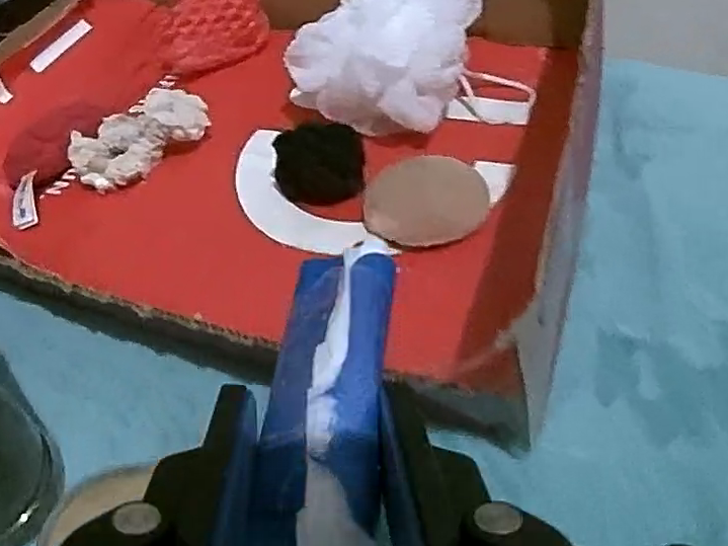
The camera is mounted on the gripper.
### Judging by the image, how wide do you think the black pompom at pixel 319,161 is?
[a] 38.4 centimeters
[b] 8.3 centimeters
[c] 3.9 centimeters
[d] 17.9 centimeters
c

### Work out how far the black pompom at pixel 319,161 is from the camera's viewpoint.
[a] 79.3 centimeters
[b] 54.8 centimeters
[c] 37.9 centimeters
[d] 26.2 centimeters
d

